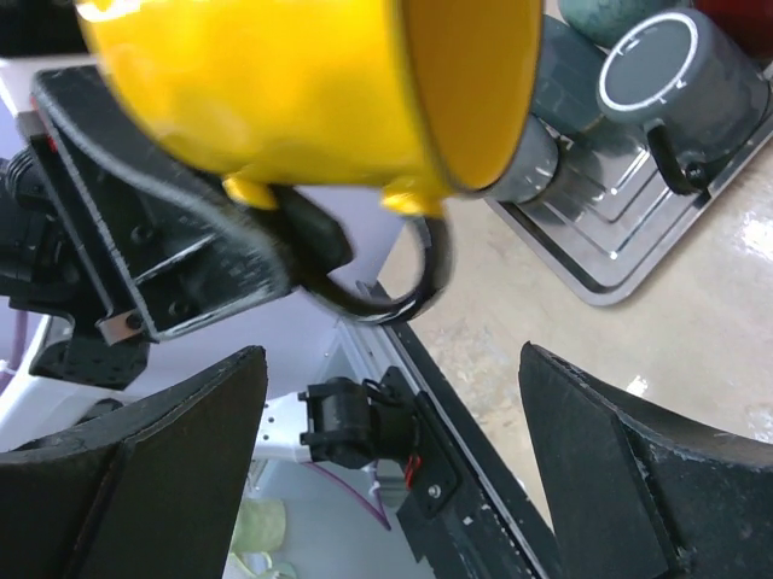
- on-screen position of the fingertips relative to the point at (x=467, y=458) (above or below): above
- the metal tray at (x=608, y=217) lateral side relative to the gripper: right
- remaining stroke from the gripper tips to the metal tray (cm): 25
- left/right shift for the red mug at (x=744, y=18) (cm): right: 25
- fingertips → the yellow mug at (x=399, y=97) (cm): 9
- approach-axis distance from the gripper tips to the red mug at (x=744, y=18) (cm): 28
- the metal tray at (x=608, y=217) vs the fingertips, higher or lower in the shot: higher
